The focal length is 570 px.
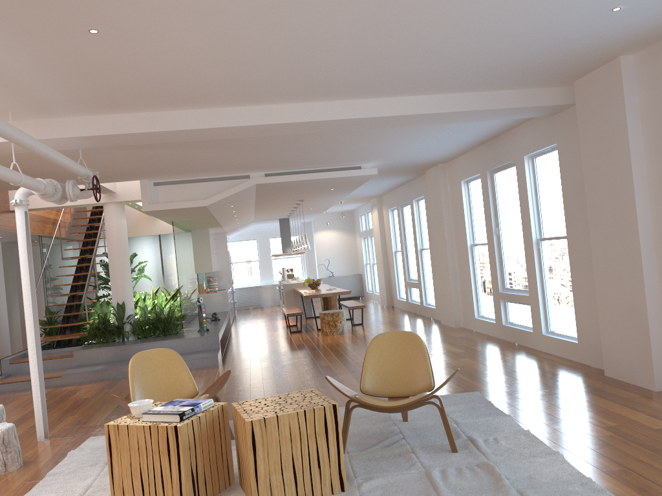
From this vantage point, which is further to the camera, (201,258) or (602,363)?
(201,258)

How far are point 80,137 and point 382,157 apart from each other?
431 centimetres

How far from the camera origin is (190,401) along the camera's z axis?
3.58 metres

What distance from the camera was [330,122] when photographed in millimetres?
5357

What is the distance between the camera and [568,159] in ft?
19.3

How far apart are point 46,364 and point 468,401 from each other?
247 inches

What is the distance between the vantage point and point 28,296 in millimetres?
5090

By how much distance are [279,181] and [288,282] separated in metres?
5.79

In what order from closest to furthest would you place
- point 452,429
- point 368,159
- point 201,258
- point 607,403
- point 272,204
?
point 452,429, point 607,403, point 368,159, point 272,204, point 201,258

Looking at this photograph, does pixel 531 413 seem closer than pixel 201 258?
Yes

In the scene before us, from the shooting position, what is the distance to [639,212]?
15.6ft

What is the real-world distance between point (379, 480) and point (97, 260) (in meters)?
11.4

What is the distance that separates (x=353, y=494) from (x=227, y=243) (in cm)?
1260

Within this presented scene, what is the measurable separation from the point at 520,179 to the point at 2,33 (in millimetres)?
5593

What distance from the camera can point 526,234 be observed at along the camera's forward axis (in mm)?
6930

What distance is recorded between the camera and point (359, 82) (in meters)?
4.79

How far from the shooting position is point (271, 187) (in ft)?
29.1

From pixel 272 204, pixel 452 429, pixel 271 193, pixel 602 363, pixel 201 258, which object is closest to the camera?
pixel 452 429

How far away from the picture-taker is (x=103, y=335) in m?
9.36

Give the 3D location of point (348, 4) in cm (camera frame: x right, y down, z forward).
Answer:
(10, -139, 326)

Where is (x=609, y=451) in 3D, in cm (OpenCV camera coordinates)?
(173, 127, 356)

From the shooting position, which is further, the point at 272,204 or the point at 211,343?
the point at 272,204

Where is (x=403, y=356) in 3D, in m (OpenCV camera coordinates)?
(0.56, 0.84, 4.41)
